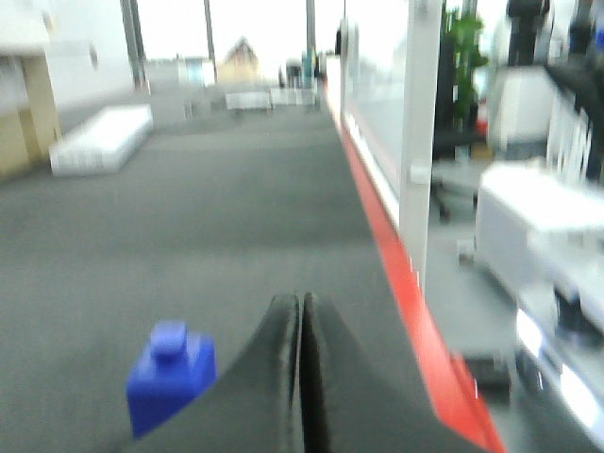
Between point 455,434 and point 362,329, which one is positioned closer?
point 455,434

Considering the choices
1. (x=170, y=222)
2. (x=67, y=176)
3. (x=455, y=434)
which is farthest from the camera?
(x=67, y=176)

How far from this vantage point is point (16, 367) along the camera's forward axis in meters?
0.409

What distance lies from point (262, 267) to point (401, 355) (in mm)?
227

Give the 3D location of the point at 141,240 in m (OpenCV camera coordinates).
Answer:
(-0.232, 0.042, 0.675)

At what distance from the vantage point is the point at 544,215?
1644 mm

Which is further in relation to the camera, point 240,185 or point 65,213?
point 240,185

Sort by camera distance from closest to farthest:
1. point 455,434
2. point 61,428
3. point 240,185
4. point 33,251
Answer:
point 455,434
point 61,428
point 33,251
point 240,185

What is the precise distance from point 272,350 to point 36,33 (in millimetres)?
1214

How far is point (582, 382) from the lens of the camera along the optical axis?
1045 millimetres

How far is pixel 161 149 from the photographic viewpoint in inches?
49.51

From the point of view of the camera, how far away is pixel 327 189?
0.878 metres

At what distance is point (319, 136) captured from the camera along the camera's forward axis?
136.5cm

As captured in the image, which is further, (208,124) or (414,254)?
(208,124)

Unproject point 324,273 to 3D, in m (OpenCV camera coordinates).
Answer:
(0.026, 0.074, 0.558)

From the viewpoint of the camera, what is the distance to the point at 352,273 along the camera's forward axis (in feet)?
1.820

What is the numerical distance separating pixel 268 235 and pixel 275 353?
592 mm

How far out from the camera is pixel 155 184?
3.096 feet

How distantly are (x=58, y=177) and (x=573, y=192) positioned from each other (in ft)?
5.855

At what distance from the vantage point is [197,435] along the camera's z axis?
64mm

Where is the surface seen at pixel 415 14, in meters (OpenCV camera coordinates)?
(0.134, -0.233, 0.557)

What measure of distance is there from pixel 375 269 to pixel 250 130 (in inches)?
40.01

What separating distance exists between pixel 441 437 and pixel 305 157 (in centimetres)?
106.9
